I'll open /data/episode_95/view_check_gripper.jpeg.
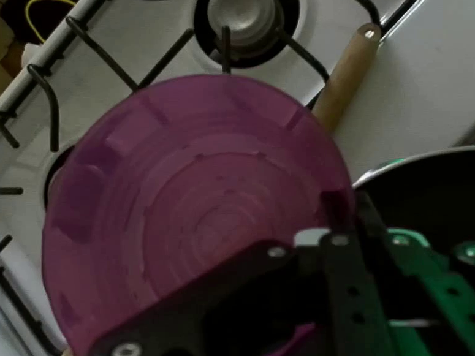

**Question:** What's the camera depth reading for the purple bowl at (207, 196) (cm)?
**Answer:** 19.2 cm

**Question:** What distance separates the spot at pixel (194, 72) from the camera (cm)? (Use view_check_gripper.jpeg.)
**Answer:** 42.1 cm

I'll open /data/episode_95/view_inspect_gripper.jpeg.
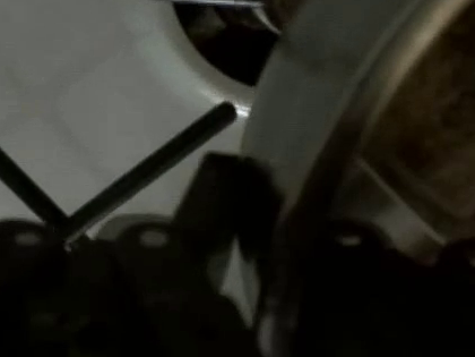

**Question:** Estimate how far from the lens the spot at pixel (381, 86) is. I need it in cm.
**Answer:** 13.1 cm

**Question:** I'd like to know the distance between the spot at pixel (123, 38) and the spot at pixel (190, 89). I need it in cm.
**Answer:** 3.2 cm

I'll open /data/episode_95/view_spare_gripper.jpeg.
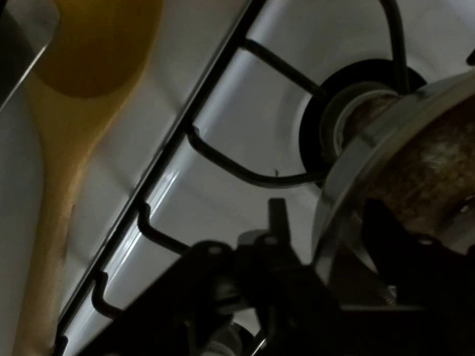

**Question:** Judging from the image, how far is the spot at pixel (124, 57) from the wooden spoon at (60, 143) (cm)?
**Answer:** 5.7 cm

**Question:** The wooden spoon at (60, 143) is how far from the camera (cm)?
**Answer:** 20.2 cm

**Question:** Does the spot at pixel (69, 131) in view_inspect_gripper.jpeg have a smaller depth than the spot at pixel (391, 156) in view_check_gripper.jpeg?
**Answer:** yes

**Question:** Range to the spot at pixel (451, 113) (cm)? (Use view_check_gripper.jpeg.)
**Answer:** 32.1 cm

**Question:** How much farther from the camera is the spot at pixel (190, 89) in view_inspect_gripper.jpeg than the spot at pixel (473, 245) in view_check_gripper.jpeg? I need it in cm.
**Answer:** 17.2 cm

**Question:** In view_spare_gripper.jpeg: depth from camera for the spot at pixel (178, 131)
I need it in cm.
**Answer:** 22.3 cm

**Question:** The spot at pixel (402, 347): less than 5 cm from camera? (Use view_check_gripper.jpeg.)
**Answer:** no

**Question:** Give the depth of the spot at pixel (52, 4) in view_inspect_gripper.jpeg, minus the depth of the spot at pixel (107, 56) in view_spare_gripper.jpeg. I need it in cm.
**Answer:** 7.0 cm

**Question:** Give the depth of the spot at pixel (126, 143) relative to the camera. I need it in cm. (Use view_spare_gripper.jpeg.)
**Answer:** 21.9 cm

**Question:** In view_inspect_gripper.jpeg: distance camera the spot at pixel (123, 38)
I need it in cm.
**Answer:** 27.6 cm

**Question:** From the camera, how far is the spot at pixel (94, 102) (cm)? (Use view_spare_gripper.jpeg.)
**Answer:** 19.6 cm

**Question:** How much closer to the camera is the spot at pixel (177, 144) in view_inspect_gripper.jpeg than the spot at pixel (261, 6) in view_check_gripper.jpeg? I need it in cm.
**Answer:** 11.7 cm

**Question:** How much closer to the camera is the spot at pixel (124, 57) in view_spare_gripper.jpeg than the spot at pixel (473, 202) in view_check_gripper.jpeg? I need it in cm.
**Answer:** 6.7 cm

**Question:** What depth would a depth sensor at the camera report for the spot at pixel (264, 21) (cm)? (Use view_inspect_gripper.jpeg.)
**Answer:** 28.1 cm

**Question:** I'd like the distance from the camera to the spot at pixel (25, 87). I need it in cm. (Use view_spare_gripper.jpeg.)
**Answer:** 19.2 cm

